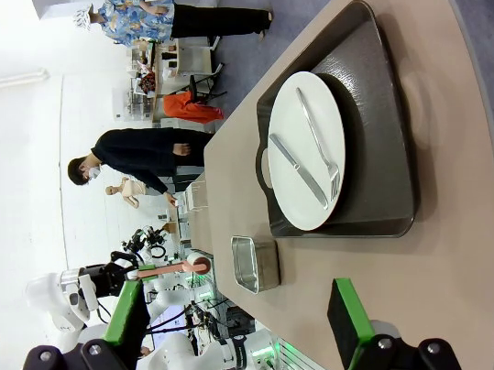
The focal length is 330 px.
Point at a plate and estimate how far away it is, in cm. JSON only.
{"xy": [299, 203], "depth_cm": 56.4}
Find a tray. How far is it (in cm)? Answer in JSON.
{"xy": [347, 53], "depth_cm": 41.8}
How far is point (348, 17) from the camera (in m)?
0.37
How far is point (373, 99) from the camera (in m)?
0.38
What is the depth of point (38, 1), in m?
3.04
